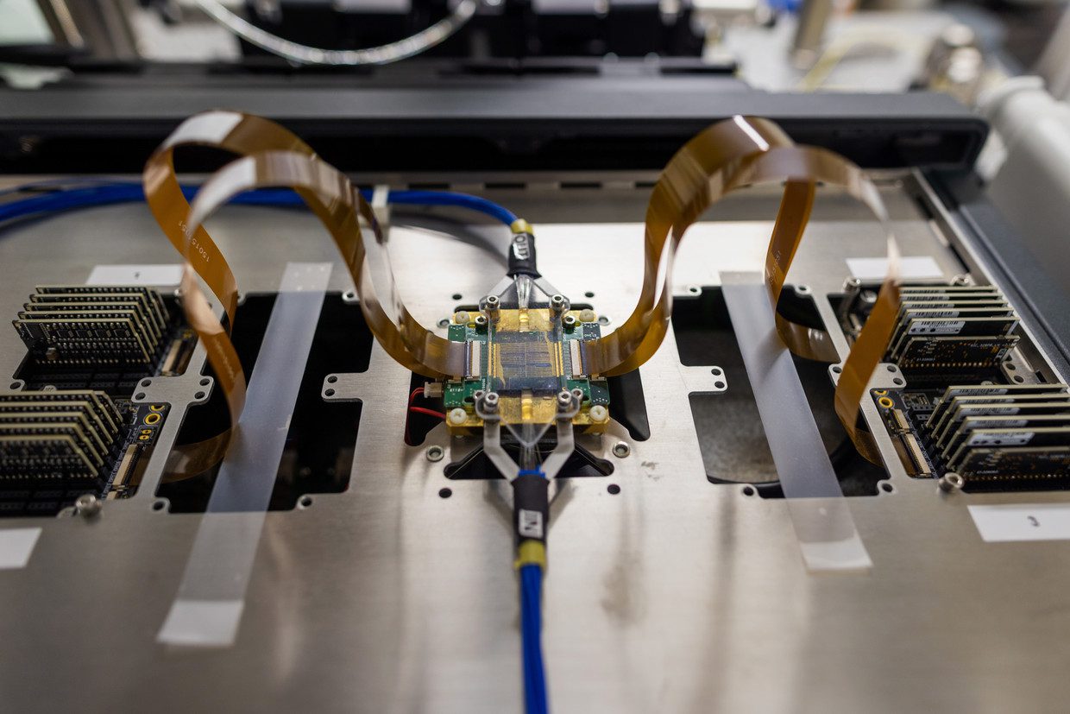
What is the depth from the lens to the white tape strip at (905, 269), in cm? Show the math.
Edges: (849, 271), (940, 268)
True size parallel to the image plane ≈ 4.1 cm
Size in pixels = √((940 − 849)² + (271 − 268)²) = 91 px
Focal length ≈ 1380 px
Distance = focal length × true size / size in pixels = 1380 × 4.1 / 91 = 62.2 cm
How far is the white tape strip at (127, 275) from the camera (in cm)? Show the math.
Edges: (88, 275), (181, 275)
True size parallel to the image plane ≈ 4.1 cm
Size in pixels = 181 − 88 = 93 px
Distance = focal length × true size / size in pixels = 1380 × 4.1 / 93 = 60.8 cm
